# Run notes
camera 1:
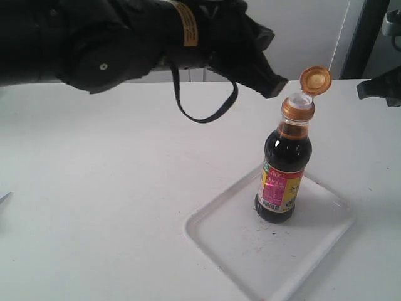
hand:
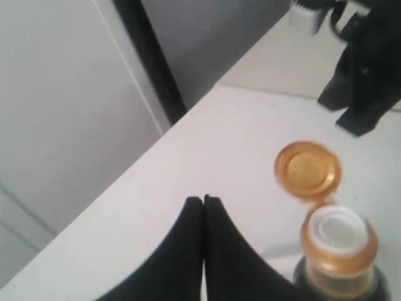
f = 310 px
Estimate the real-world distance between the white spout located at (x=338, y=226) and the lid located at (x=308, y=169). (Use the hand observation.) The segment joining the white spout located at (x=338, y=226) and the lid located at (x=308, y=169) has a length of 3.9 centimeters.
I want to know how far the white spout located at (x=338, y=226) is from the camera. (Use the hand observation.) The distance from the camera to the white spout located at (x=338, y=226) is 19.3 centimeters.
